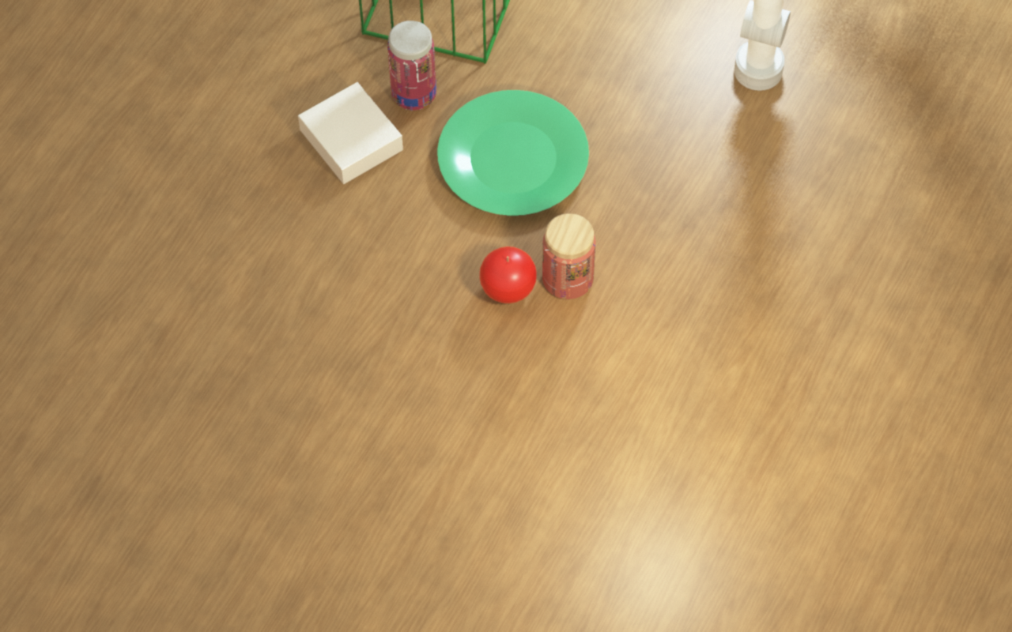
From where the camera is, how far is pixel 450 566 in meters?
2.87

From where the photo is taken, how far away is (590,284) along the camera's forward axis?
3.06 metres

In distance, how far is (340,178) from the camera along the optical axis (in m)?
3.15

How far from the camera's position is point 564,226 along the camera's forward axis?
298.2cm

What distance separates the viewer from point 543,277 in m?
3.05

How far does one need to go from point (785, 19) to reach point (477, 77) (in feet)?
1.45

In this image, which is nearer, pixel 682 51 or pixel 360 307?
pixel 360 307

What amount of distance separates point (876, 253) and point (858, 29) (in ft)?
1.24

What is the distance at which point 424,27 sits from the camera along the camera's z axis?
3125mm

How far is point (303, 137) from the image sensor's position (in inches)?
125.80

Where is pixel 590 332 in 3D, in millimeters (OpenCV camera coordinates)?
(113, 23, 3036)

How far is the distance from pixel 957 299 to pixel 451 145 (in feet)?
2.36

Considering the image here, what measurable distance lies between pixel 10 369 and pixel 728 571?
973mm

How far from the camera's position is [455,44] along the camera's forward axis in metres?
3.24

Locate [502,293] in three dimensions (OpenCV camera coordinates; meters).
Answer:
(-0.005, -0.030, 3.013)

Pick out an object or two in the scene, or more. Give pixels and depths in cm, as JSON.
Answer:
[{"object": "jar", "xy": [568, 256], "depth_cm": 296.6}]

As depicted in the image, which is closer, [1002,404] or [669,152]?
[1002,404]
